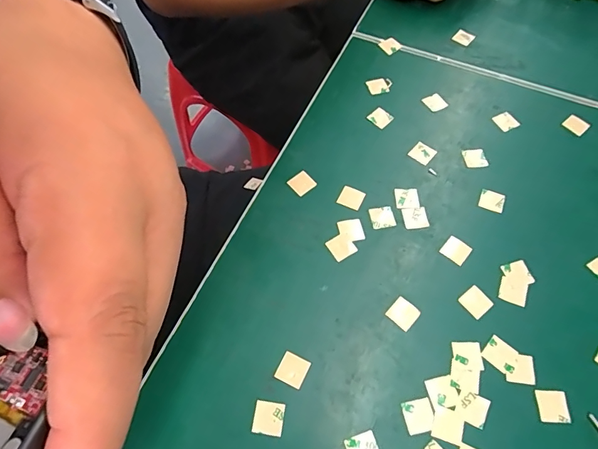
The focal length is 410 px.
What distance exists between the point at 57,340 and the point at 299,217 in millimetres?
196

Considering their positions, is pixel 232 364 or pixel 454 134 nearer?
pixel 232 364

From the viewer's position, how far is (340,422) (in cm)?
21.5

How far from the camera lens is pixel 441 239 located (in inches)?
10.47

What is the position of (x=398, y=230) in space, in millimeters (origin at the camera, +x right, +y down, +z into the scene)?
(65, 4, 270)

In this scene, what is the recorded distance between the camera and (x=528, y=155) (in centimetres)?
29.9

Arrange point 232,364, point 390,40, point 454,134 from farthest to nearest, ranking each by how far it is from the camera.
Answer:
point 390,40 > point 454,134 > point 232,364

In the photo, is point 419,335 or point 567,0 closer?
point 419,335

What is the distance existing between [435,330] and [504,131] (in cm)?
16.8

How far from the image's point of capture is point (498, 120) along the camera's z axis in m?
0.314

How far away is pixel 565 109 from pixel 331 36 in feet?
1.594

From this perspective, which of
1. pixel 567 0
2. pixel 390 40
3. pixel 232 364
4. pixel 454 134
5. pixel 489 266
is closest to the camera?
pixel 232 364

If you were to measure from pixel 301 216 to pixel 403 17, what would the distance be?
225 mm

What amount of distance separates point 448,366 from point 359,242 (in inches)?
3.46

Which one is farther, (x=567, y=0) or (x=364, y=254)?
(x=567, y=0)

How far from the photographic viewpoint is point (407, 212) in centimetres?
27.6

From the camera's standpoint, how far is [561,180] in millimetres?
286

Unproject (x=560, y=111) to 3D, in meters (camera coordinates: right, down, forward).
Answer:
(0.201, -0.087, 0.318)

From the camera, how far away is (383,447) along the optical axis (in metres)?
0.209

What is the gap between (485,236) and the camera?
266mm

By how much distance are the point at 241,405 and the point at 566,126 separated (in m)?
0.303

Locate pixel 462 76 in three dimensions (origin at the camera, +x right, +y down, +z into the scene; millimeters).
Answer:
(133, -121, 338)

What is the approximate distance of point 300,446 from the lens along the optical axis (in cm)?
21.0
